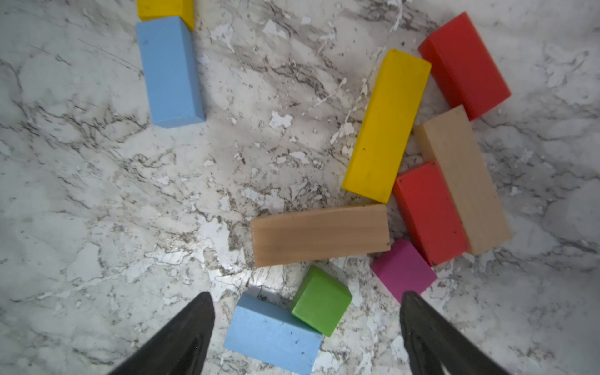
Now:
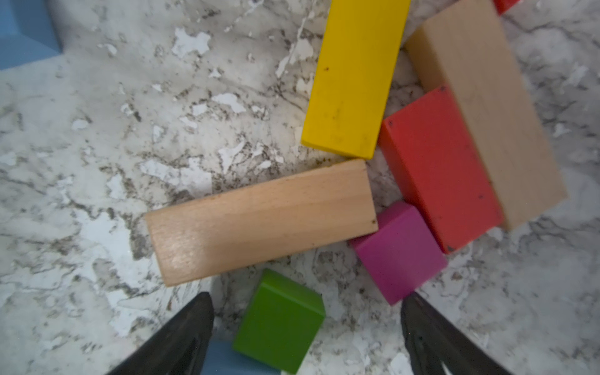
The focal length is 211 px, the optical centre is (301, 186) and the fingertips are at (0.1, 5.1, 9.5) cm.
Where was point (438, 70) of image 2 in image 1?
[431, 151]
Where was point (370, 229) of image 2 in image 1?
[385, 248]
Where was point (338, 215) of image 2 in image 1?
[365, 235]
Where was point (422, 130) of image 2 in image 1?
[419, 187]
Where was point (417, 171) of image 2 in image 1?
[415, 212]
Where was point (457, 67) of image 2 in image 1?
[443, 151]
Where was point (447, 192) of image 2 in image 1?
[433, 227]
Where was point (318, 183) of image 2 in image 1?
[354, 214]
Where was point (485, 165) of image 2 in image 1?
[458, 212]
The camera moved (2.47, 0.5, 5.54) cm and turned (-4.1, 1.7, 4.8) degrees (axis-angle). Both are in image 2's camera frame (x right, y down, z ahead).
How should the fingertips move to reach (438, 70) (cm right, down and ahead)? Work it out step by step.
Same point in image 1: (431, 151)
Lens distortion: small
With the camera's turn undone = (431, 151) rotated by (4.1, -1.7, -4.8) degrees = (421, 125)
Disparity in y = 125 - 70 = 55 px
Pixels from centre = 125 - 186 = -61 px
Depth = (focal length * move down - pixels from centre * move ahead) / disparity = (211 * 0.5 - (-61) * 5.54) / 55 = (105.5 - (-337.94)) / 55 = 443.44 / 55 = 8.1 cm
Right of the camera: about 5.3 cm
Down from the camera: about -4.1 cm
Offset = (right, down, depth) - fingertips = (5.3, -4.1, 8.1) - (0.1, 5.1, 9.5) = (5.2, -9.2, -1.4) cm
Between the fingers? no
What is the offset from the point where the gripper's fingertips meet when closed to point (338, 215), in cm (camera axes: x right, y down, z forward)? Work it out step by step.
Same point in image 1: (365, 235)
Lens distortion: small
With the camera's turn undone = (365, 235) rotated by (4.1, -1.7, -4.8) degrees = (361, 214)
Disparity in x = 361 - 338 = 23 px
Pixels from centre = 361 - 301 = 60 px
Depth = (focal length * move right - pixels from centre * move ahead) / disparity = (211 * 2.47 - 60 * 5.54) / 23 = (521.17 - 332.4) / 23 = 188.77 / 23 = 8.2 cm
Right of the camera = (x - centre x) * depth / focal length = (338 - 301) * 8.2 / 211 = 1.4 cm
Down from the camera = (y - centre y) * depth / focal length = (215 - 186) * 8.2 / 211 = 1.1 cm
Offset = (right, down, depth) - fingertips = (1.4, 1.1, 8.2) - (0.1, 5.1, 9.5) = (1.3, -4.0, -1.3) cm
Between the fingers? no
